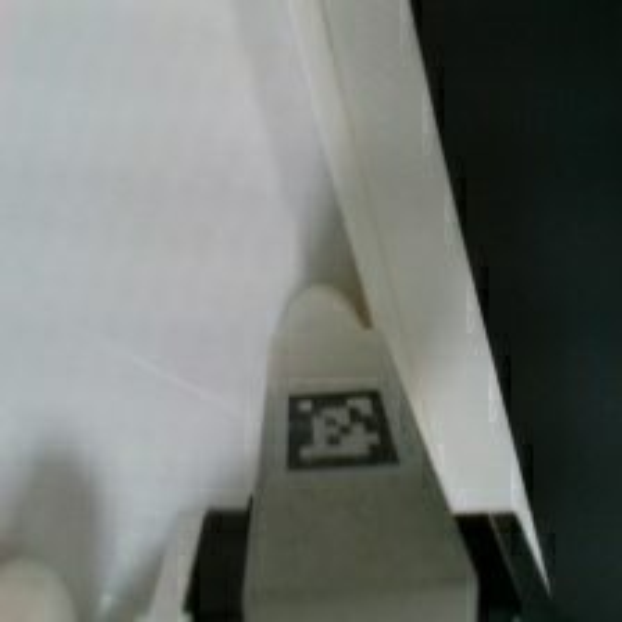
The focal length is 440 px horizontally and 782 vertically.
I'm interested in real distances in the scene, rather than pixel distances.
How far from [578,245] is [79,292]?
0.166 meters

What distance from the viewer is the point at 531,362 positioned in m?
0.153

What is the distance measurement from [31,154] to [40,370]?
4.0cm

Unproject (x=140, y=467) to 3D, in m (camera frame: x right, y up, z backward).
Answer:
(-0.059, -0.031, -0.149)

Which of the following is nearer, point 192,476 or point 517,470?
point 517,470

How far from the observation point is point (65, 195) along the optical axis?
140mm

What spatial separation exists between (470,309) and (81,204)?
0.395 feet

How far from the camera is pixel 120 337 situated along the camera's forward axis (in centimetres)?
14.5

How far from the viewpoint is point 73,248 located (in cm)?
14.2

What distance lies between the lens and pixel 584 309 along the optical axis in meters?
0.151

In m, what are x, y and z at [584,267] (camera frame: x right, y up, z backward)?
(0.092, 0.007, -0.150)

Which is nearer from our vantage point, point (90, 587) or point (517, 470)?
point (517, 470)

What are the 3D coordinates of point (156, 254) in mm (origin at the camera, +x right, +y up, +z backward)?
(-51, 9, -142)

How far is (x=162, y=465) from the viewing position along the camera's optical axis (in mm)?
149

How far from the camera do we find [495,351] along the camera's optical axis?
5.97 inches

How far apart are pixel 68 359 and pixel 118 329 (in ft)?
0.058

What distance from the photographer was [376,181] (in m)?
0.118

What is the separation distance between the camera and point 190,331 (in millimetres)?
145

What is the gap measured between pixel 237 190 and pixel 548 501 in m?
0.126

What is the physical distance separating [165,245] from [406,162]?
7.8 cm
